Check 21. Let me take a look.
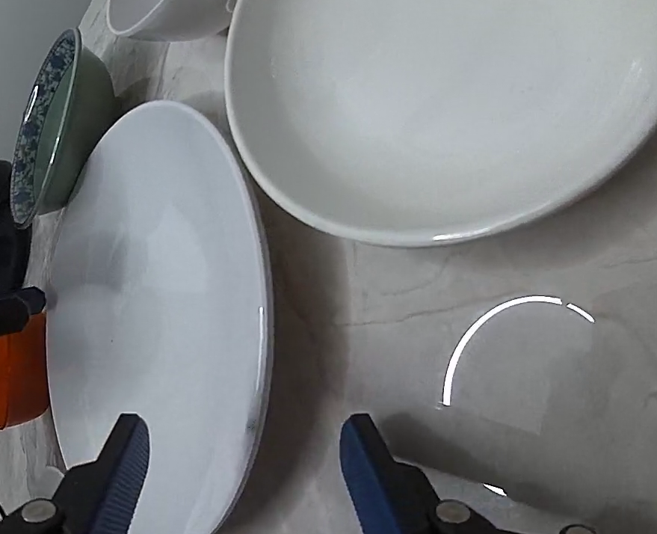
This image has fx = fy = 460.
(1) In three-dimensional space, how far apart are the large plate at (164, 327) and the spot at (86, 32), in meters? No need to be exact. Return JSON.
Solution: {"result_m": 0.39}
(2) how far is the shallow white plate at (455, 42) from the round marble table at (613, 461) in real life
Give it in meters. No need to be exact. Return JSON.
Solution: {"result_m": 0.14}
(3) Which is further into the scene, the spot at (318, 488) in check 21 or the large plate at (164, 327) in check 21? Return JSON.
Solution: {"result": "large plate at (164, 327) in check 21"}
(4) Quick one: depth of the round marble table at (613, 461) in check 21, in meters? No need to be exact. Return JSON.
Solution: {"result_m": 0.10}
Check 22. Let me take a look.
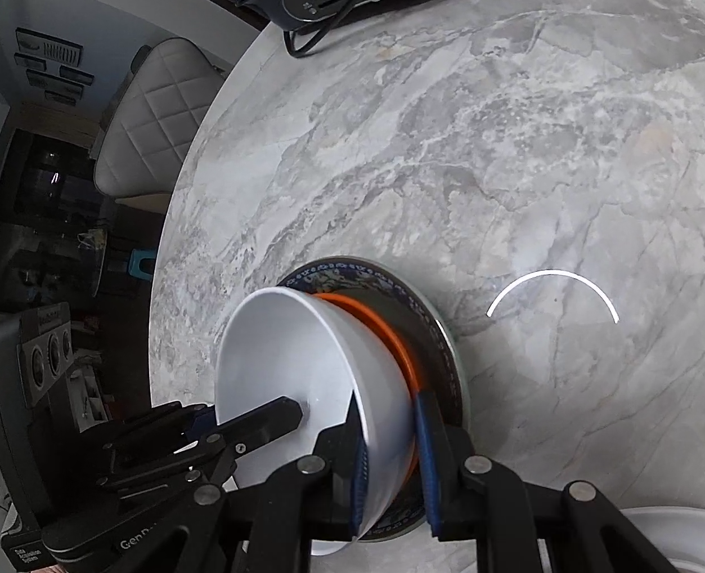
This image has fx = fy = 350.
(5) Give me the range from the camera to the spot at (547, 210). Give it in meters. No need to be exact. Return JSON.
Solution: {"result_m": 0.16}
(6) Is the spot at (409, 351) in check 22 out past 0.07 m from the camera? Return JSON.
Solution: {"result": true}
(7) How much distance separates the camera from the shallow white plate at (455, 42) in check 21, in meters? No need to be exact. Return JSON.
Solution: {"result_m": 0.14}
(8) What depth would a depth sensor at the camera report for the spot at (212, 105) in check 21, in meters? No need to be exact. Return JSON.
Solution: {"result_m": 0.23}
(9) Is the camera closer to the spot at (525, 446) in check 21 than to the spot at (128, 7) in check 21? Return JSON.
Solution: {"result": true}
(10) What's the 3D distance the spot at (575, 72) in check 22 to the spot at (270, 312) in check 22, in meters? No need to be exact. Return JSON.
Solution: {"result_m": 0.23}
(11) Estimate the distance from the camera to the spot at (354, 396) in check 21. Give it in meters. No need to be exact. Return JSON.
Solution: {"result_m": 0.16}
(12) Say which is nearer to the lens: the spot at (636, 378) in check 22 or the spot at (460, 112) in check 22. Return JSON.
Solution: {"result": "spot at (636, 378) in check 22"}
